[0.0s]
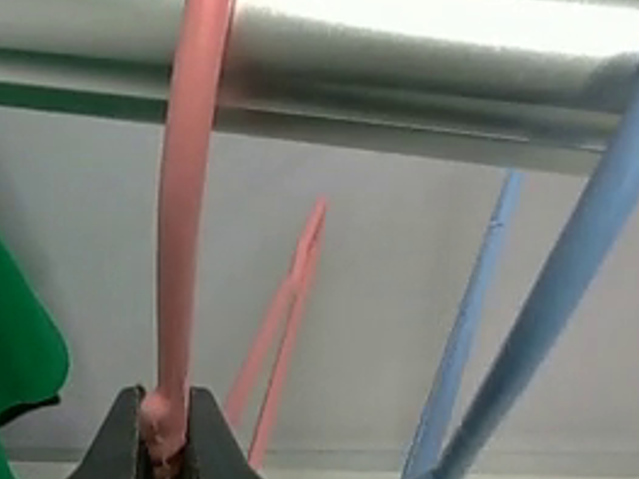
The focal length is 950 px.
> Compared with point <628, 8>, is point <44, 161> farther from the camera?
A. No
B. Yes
B
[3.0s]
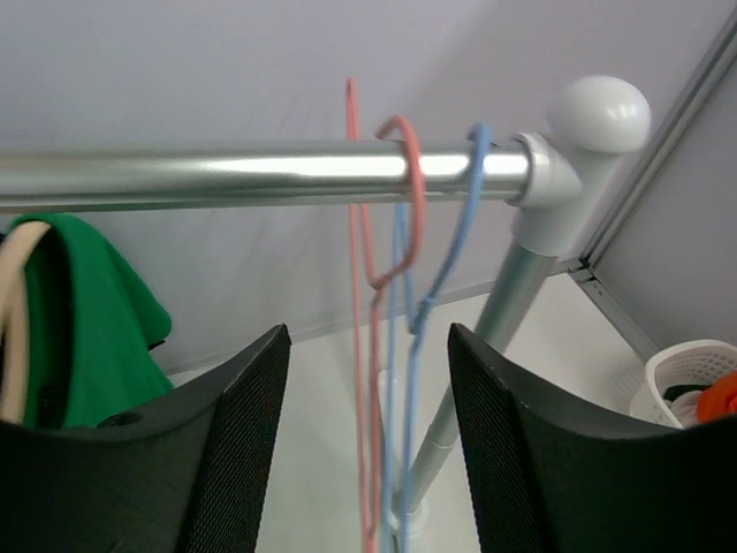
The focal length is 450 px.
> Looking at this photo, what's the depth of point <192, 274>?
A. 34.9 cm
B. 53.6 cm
B
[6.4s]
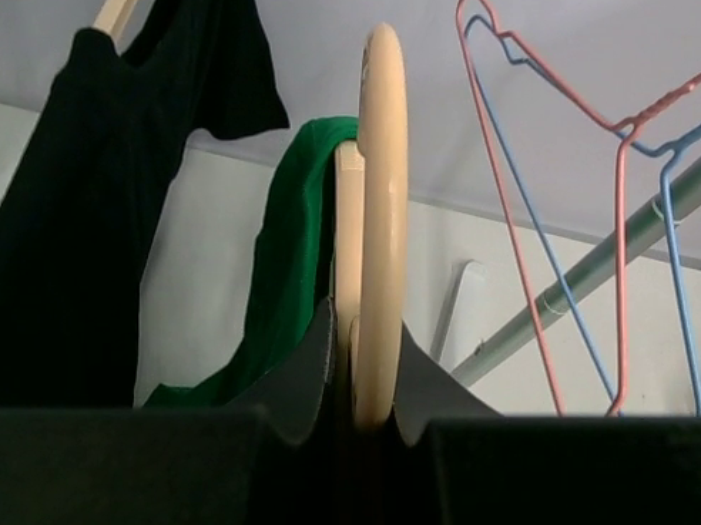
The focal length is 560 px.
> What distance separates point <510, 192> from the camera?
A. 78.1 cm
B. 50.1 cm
A
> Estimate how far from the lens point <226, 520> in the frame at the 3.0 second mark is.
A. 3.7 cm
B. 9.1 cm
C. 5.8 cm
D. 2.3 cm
B
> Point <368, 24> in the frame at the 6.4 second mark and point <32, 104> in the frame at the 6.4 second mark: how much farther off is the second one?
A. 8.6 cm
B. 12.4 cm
B
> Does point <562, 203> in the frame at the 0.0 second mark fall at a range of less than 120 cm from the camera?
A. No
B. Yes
B
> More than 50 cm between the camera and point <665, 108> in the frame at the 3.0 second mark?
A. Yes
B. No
A
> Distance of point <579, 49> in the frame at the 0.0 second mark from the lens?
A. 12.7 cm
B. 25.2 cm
A
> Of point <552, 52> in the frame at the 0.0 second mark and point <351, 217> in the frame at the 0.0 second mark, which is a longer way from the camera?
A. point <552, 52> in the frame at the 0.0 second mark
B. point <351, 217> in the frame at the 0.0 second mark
B
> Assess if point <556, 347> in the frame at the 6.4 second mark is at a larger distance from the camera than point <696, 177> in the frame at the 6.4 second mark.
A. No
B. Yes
B
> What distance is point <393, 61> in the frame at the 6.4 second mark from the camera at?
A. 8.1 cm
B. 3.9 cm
A
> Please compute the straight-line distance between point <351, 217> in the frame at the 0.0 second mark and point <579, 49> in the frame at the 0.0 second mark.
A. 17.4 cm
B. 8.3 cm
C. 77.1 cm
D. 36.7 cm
D
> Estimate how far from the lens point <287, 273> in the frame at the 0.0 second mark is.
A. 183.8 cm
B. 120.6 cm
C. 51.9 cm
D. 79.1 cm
C
